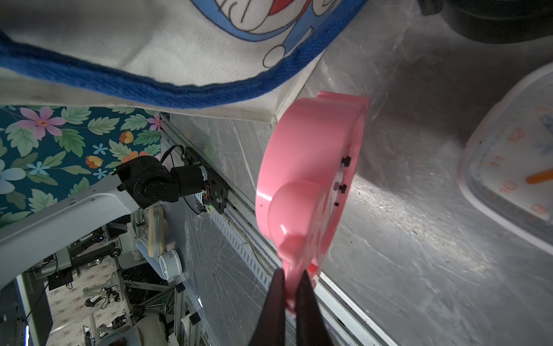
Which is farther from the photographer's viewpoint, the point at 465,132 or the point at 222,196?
the point at 222,196

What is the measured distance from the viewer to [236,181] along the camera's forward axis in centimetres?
38.5

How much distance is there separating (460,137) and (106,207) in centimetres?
49.0

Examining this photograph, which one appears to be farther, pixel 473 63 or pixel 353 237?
pixel 353 237

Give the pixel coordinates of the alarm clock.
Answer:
[305, 167]

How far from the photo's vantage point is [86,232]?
0.332 metres

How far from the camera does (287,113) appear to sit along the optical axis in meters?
0.101

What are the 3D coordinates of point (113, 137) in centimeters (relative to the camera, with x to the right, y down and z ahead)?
(-52.5, -9.0, 59.2)

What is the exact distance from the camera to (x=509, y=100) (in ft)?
0.430

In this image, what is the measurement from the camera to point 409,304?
199 mm

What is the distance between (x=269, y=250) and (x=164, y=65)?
0.299 meters

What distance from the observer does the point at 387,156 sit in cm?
19.4

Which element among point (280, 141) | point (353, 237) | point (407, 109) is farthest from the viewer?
point (353, 237)

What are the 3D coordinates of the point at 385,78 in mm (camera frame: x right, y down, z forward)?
(97, -80, 186)

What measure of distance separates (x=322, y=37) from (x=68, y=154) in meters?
0.750

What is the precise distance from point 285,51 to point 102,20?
11.6 centimetres

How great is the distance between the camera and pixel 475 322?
0.165 metres

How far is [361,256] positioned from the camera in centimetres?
22.7
